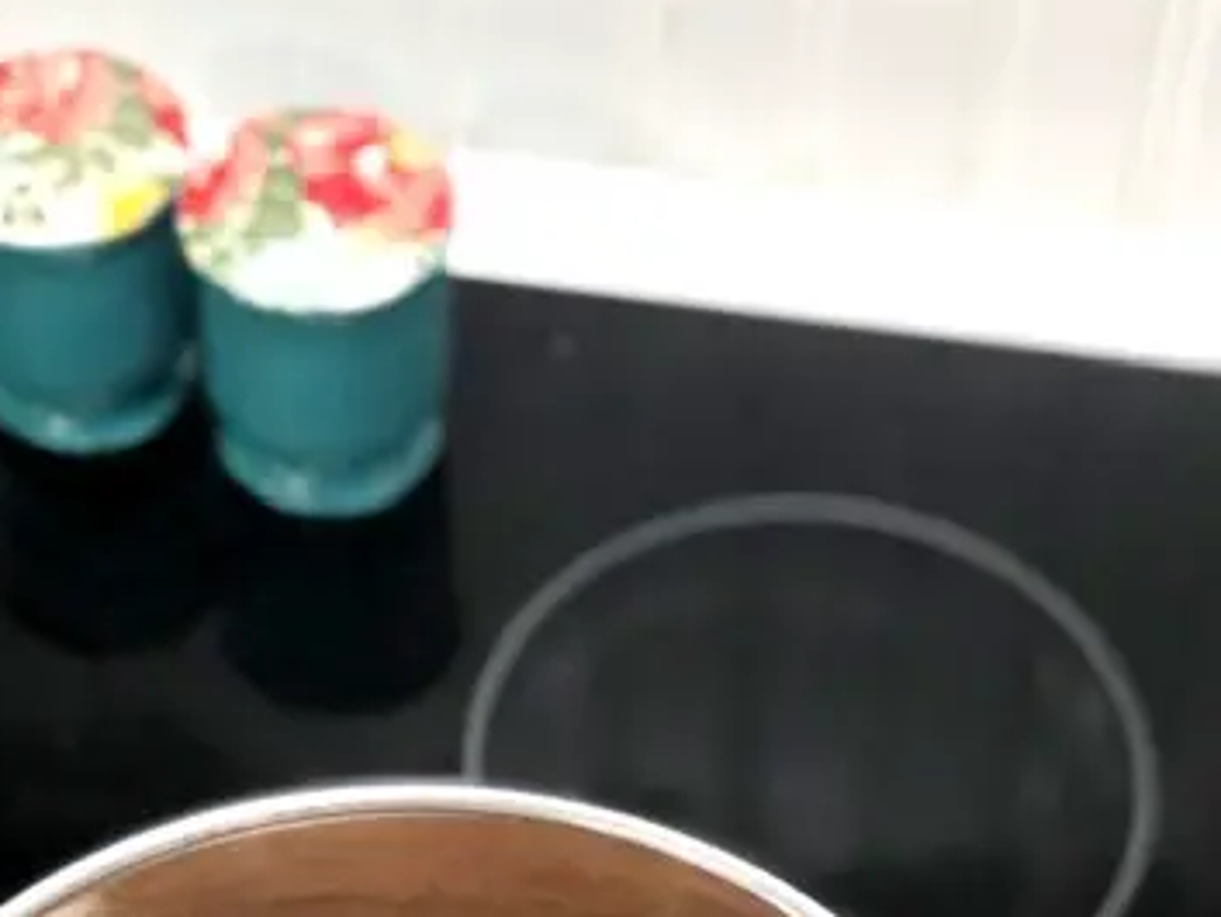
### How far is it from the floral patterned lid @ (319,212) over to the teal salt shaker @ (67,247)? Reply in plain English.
They're about 0.053 m apart.

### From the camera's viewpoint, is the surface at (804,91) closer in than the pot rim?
No.

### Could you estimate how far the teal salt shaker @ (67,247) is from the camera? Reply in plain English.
About 0.948 m from the camera.

